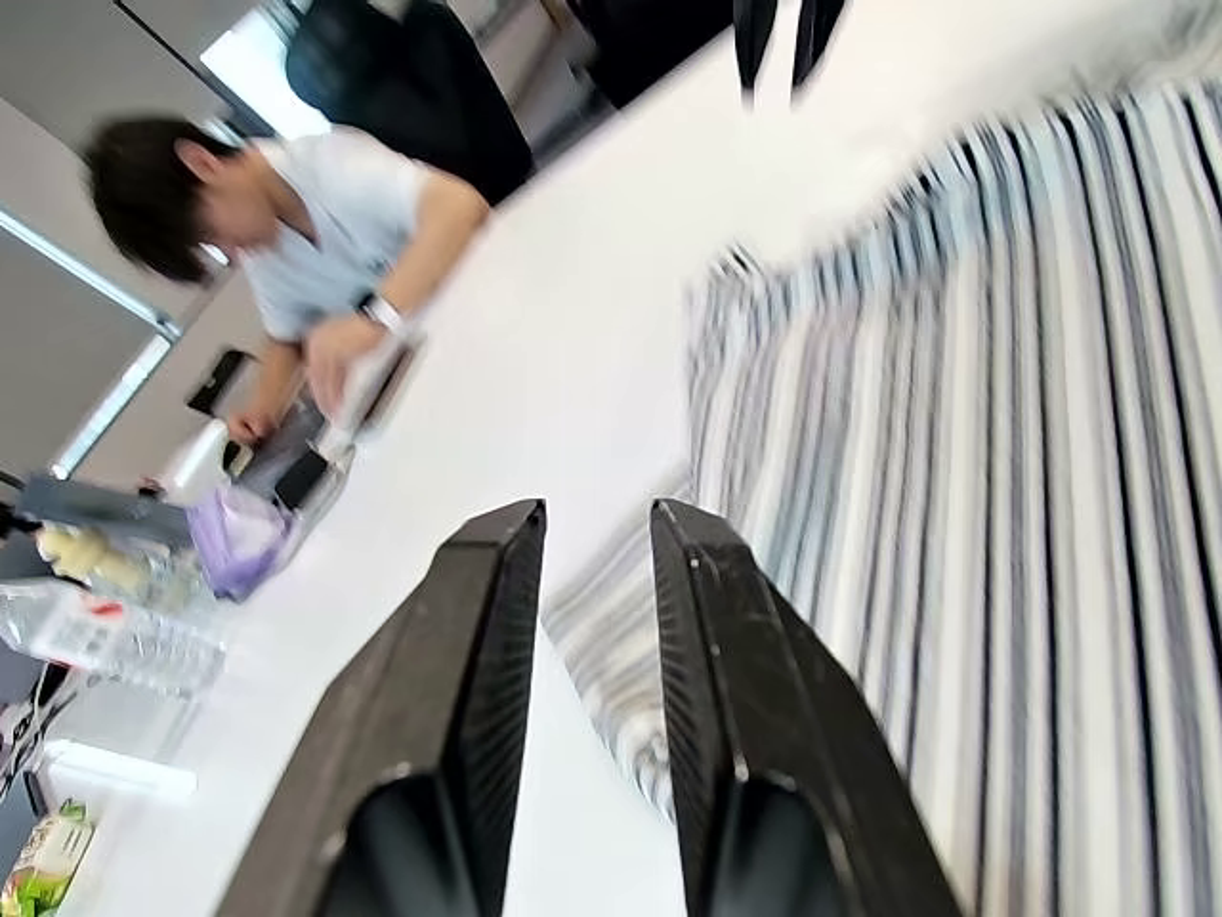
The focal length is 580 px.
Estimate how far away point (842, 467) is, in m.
0.239
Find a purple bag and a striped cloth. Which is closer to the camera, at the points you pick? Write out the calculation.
Purple bag: at (239, 533), depth: about 62.8 cm
Striped cloth: at (957, 415), depth: about 22.1 cm
Depths: 22.1 < 62.8
Closer to the camera: striped cloth
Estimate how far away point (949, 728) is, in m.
0.170
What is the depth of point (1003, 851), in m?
0.150
